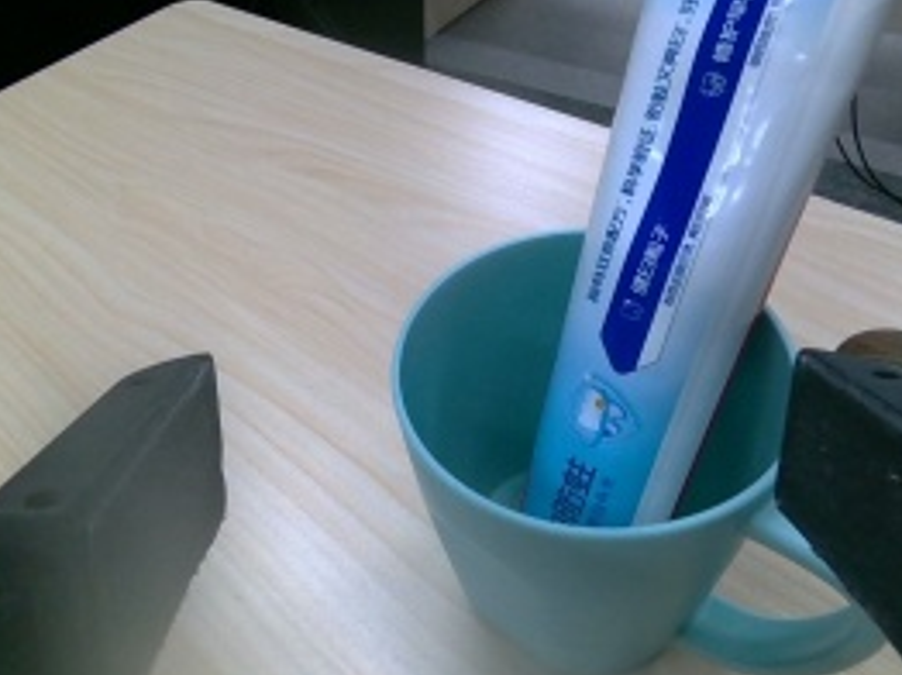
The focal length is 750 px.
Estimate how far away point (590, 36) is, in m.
1.80
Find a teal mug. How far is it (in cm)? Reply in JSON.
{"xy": [580, 597], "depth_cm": 15.8}
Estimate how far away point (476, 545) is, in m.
0.16
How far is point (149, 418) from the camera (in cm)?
8.0
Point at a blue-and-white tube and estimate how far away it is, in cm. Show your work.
Position in the image: (707, 194)
Opposite edges: (605, 174), (782, 250)
Size in the image = √((782 − 605)² + (250 − 174)²) = 193 px
True size ≈ 4.0 cm
Distance = focal length × true size ÷ size in the image = 750 × 4.0 ÷ 193 = 15.5 cm
